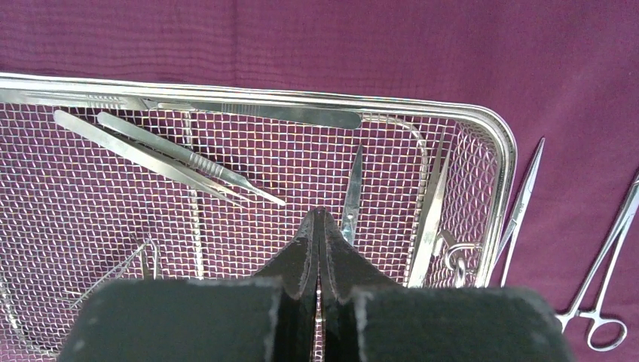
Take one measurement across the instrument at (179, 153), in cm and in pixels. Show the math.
True size ~ 12.7 cm
Edge pixels: (97, 114), (285, 203)
Size in the image = sqrt((285 - 97)**2 + (203 - 114)**2) = 208 px
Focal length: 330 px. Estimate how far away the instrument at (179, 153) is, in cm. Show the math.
Distance from the camera = focal length * true size / size in the image = 330 * 12.7 / 208 = 20.1 cm
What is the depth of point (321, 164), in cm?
20.9
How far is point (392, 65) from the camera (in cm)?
18.8
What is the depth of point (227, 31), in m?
0.18
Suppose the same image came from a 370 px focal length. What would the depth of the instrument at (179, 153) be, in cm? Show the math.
Distance from the camera = focal length * true size / size in the image = 370 * 12.7 / 208 = 22.6 cm
